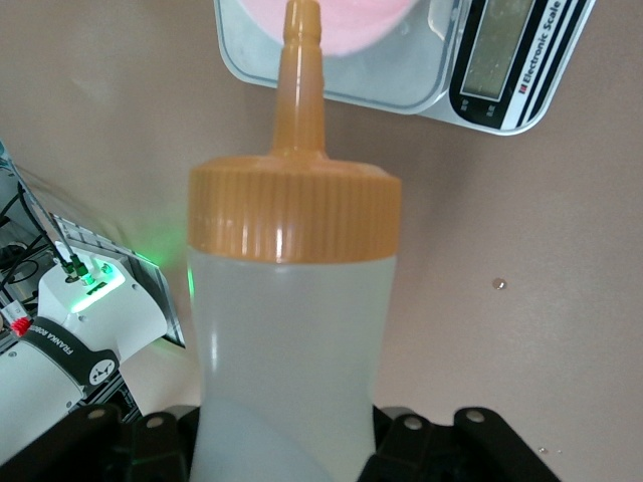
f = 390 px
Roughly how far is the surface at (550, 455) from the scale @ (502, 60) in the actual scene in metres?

0.379m.

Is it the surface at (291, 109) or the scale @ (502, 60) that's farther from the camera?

The scale @ (502, 60).

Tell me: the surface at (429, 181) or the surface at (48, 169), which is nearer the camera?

The surface at (429, 181).

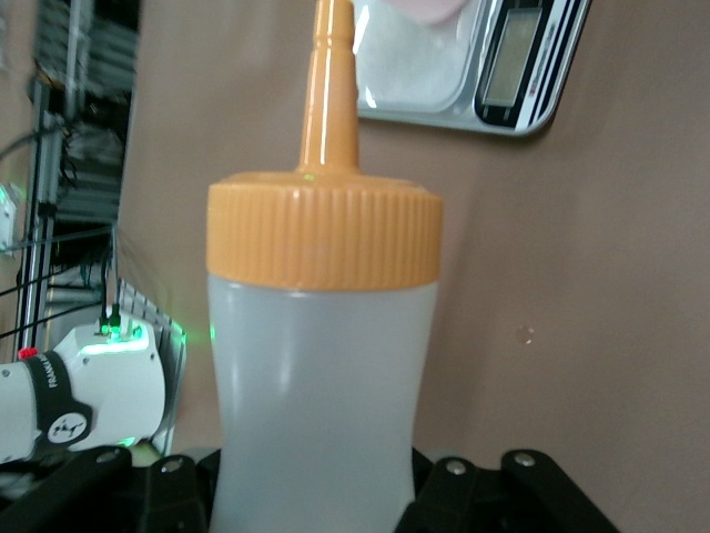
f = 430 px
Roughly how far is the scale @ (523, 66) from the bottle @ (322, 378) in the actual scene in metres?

0.258m.

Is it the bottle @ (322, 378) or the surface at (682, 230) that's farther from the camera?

The surface at (682, 230).

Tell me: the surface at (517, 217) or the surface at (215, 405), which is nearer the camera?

The surface at (517, 217).

